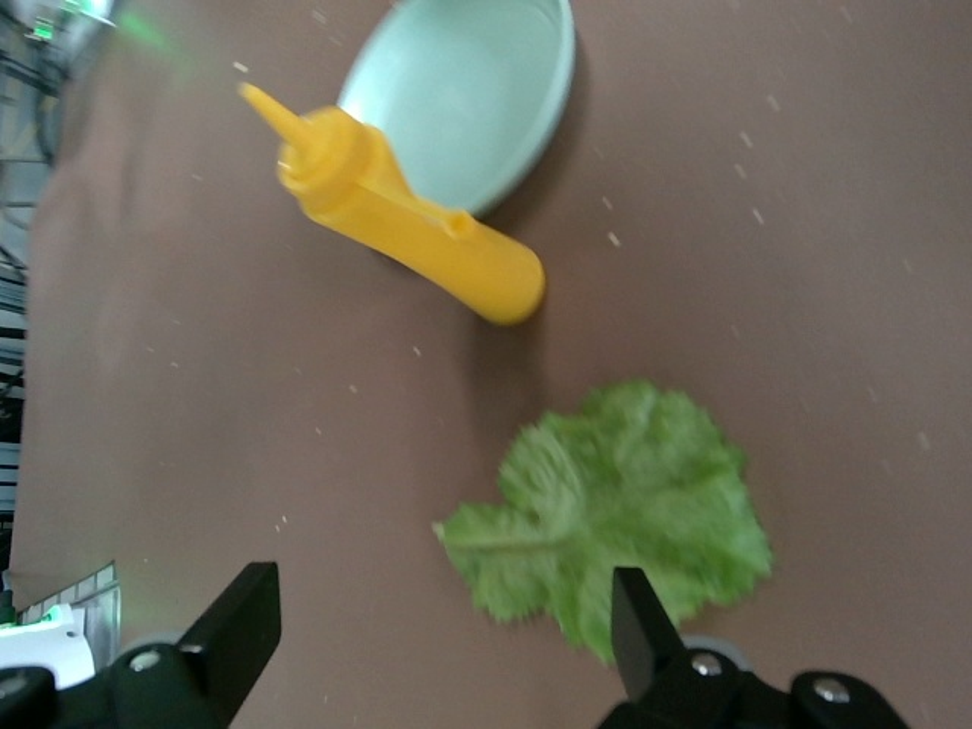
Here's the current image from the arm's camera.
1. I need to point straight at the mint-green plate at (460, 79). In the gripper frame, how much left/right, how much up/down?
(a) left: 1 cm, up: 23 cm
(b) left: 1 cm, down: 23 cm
a
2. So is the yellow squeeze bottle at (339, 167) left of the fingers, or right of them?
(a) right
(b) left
b
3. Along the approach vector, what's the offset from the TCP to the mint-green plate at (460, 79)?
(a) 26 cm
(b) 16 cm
a
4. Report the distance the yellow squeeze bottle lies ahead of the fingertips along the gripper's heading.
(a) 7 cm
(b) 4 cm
a
